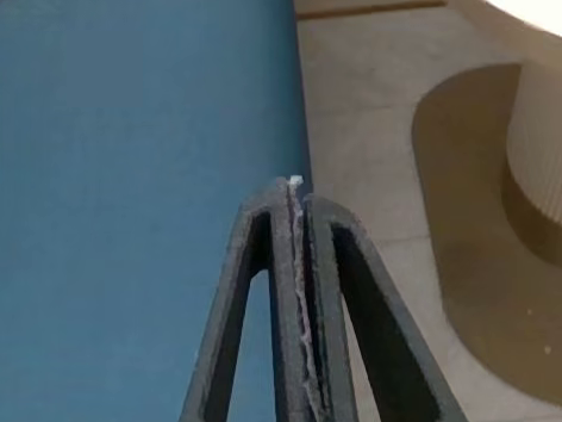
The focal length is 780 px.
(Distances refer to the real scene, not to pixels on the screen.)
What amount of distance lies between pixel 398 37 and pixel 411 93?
18.3cm

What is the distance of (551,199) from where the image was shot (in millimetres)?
1148

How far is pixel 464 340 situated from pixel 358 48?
0.723m

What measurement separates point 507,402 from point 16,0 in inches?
33.64

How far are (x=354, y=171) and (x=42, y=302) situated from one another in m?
0.802

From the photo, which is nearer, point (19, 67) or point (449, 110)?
point (19, 67)

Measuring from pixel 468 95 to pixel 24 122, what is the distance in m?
0.908

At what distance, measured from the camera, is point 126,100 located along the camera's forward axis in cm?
85.4

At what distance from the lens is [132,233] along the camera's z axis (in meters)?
0.713

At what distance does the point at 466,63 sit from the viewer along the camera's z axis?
1.552 metres

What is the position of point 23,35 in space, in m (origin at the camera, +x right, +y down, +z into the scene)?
(-0.321, -0.219, 0.963)

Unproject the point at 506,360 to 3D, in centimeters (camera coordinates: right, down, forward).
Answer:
(31.1, 20.8, 110.3)

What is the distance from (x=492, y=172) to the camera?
4.419ft

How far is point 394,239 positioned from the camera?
126.6cm

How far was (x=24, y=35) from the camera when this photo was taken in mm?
963

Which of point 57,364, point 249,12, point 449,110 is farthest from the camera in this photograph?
point 449,110

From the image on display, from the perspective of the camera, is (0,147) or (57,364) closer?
(57,364)

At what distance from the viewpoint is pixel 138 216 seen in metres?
0.727

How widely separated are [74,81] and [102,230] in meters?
0.248

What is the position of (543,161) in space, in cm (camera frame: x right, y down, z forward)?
(36.2, -6.7, 111.8)

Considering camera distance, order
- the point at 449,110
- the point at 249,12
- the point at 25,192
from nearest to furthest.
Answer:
the point at 25,192
the point at 249,12
the point at 449,110

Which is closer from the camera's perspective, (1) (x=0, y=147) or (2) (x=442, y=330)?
(1) (x=0, y=147)

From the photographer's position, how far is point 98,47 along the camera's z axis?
930 millimetres
